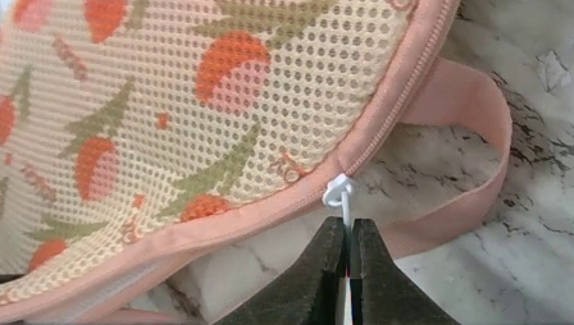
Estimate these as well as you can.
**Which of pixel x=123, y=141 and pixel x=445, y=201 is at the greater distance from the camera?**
pixel x=123, y=141

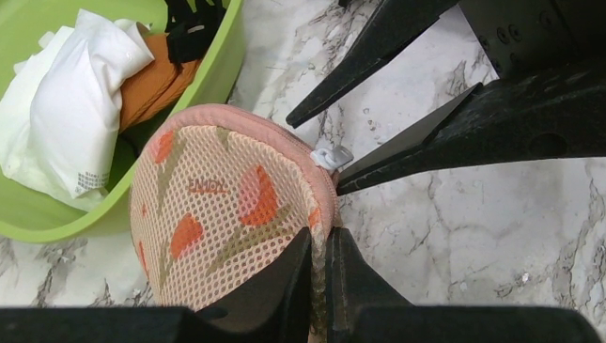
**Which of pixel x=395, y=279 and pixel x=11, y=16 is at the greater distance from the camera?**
pixel x=11, y=16

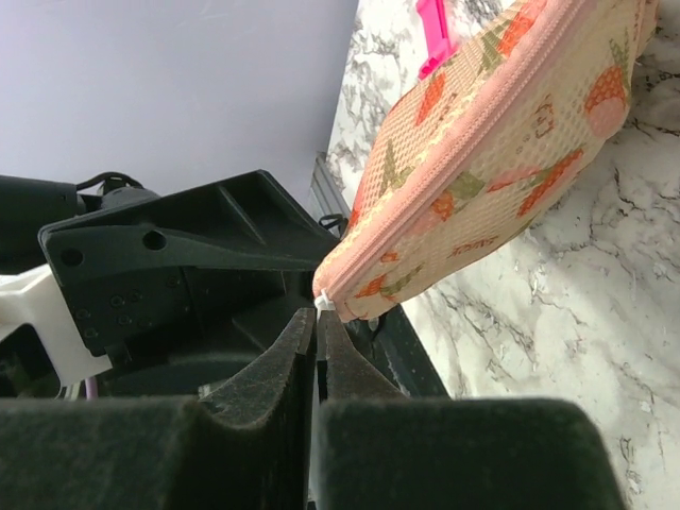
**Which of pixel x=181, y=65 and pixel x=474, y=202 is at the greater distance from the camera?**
pixel x=181, y=65

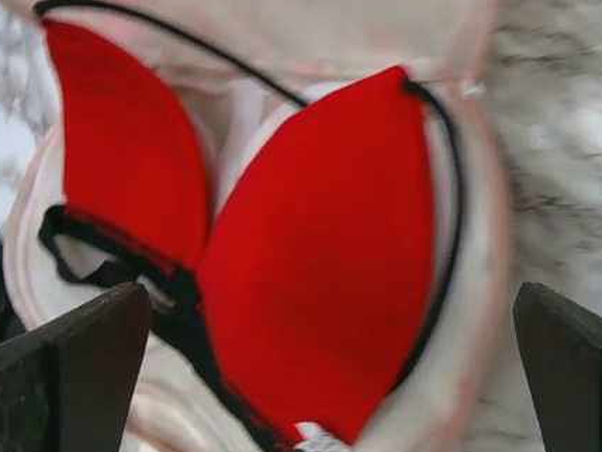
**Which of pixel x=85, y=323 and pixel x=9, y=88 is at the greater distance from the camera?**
pixel x=9, y=88

